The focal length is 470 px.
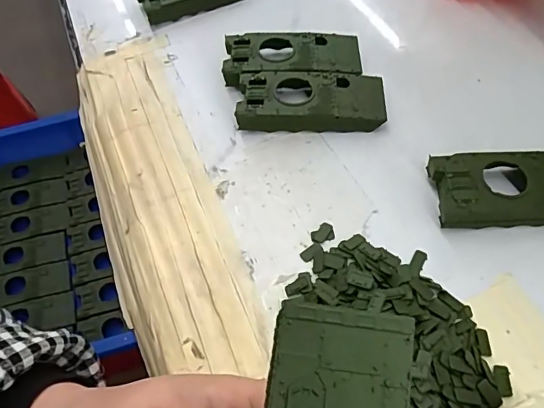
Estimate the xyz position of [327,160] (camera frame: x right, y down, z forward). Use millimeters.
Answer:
(38, -30, 325)

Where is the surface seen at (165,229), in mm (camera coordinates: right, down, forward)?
(-67, 16, 295)

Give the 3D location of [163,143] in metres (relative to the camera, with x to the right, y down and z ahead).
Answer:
(-0.077, -0.043, 0.338)

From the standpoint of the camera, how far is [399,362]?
15.2cm

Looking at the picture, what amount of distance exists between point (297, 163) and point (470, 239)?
0.400 feet

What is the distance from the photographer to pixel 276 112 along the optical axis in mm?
328

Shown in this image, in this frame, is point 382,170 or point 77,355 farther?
point 382,170

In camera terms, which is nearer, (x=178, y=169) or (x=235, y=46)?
(x=178, y=169)

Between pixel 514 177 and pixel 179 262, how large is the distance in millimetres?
222

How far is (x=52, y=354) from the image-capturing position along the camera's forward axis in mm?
235

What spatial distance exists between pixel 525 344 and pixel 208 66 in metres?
0.301

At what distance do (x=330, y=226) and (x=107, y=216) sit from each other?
0.492ft

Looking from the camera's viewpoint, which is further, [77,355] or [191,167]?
[191,167]

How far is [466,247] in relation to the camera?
0.276 m

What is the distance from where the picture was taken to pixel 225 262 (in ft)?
0.915

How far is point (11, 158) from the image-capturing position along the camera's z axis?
704mm

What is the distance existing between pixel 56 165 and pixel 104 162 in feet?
1.368

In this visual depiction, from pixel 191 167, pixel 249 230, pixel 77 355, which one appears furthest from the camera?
pixel 191 167

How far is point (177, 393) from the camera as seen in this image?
18.1 cm

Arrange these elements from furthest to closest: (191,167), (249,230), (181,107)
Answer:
(181,107) → (191,167) → (249,230)

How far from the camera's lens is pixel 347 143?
334 mm

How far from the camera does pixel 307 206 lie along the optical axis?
30.2 centimetres

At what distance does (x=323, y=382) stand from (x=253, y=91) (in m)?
0.238
